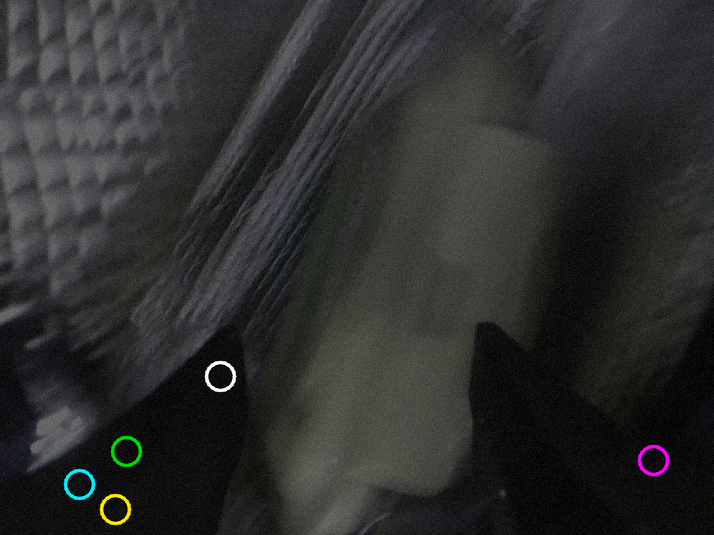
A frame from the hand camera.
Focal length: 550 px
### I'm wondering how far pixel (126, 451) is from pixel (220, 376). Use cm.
2.4 centimeters.

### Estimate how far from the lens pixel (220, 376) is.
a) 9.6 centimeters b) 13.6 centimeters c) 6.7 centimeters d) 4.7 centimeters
a

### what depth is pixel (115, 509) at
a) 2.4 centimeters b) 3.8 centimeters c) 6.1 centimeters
c

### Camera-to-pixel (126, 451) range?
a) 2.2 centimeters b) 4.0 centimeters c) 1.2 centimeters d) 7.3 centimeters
d

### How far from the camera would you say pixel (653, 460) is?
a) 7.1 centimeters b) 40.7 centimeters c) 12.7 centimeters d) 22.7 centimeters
a

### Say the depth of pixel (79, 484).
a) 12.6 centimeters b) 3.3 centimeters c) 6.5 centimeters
c

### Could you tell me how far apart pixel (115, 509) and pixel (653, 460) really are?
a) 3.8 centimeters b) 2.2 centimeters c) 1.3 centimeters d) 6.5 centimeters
d

